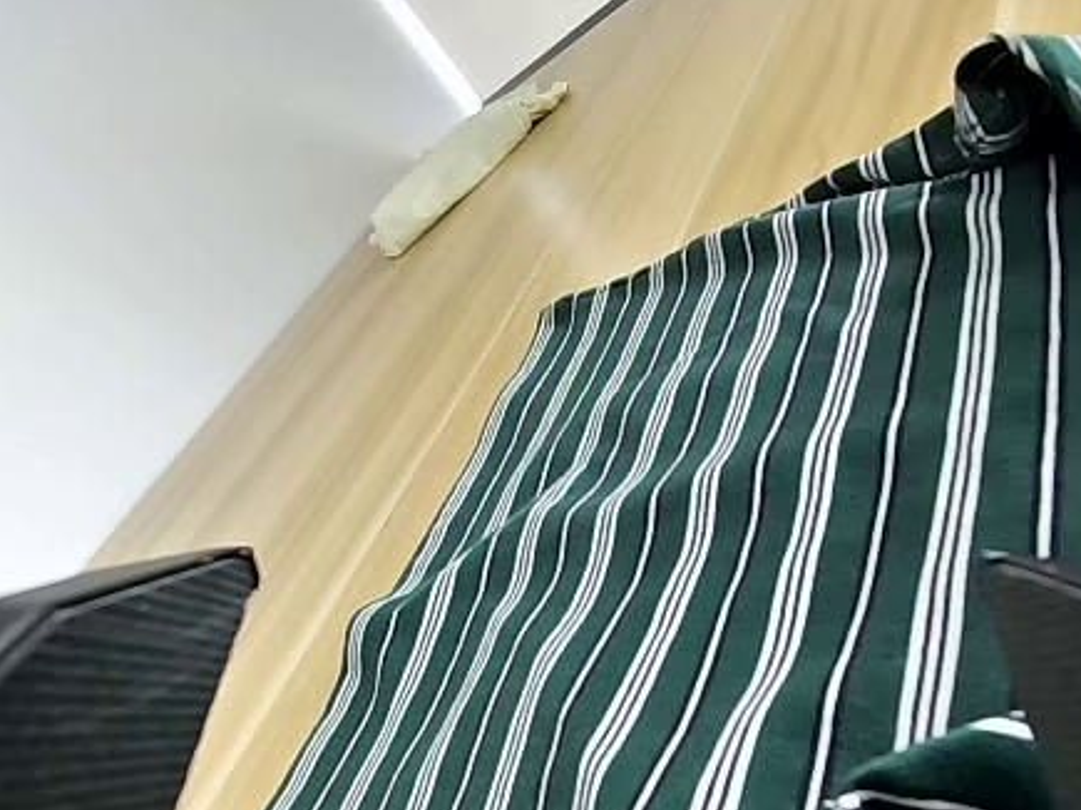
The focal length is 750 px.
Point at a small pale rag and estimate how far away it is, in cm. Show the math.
Location: (463, 157)
Edge pixels: (373, 243), (538, 88)
Apparent size = sqrt((538 - 373)^2 + (243 - 88)^2) = 226 px
Physical size: about 20.3 cm
Depth = focal length * physical size / apparent size = 750 * 20.3 / 226 = 67.4 cm
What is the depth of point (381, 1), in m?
0.890
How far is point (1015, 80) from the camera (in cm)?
21.7
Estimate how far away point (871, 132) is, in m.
0.305
